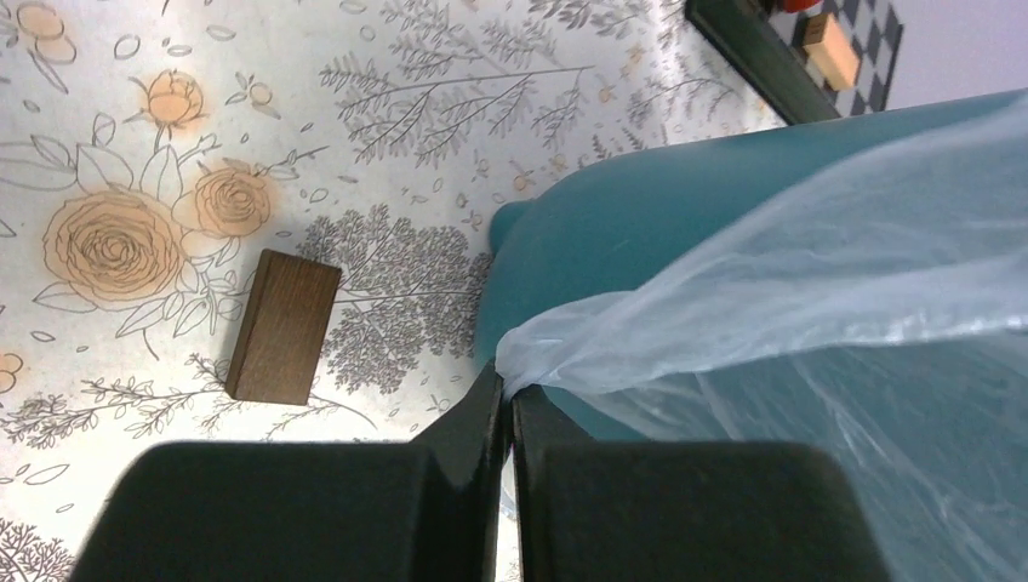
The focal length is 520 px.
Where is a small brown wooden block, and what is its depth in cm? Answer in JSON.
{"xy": [281, 325], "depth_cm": 20.6}
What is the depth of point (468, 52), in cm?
26.0
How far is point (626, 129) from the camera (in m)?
0.342
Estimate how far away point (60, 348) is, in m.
0.174
